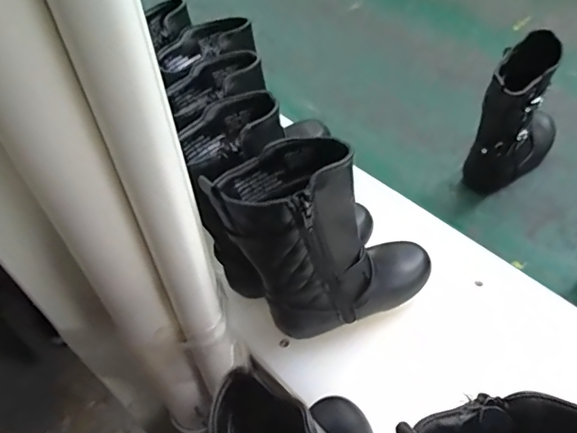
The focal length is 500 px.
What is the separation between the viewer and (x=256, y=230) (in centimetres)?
33.7

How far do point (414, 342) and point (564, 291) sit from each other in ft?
0.636

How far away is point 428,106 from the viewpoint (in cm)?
73.3

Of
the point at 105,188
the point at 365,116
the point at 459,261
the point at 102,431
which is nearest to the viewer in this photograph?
the point at 105,188

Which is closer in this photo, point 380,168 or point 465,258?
point 465,258

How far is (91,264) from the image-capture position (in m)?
0.318

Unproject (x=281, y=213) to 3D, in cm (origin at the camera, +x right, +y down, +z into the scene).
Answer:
(-0.4, -0.2, 32.0)

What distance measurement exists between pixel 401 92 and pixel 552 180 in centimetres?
25.9

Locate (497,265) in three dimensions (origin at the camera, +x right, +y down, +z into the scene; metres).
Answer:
(0.209, 0.049, 0.483)

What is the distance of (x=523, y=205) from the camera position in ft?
1.929

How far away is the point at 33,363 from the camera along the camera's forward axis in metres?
1.370

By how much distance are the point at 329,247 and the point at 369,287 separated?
0.070m

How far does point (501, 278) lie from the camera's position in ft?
1.556

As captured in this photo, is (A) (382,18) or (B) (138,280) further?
(A) (382,18)

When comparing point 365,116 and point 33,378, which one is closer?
point 365,116

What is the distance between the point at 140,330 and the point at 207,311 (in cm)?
5.1

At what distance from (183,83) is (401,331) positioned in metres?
0.285

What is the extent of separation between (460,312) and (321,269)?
0.166 meters

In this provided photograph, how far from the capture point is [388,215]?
0.489 meters

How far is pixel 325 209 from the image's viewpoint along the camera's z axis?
33.8 centimetres

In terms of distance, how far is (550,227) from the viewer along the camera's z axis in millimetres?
567

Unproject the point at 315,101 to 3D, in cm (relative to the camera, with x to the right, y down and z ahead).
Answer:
(4.0, -16.9, 73.7)

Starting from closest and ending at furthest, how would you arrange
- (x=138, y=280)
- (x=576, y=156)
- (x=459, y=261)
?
(x=138, y=280), (x=459, y=261), (x=576, y=156)
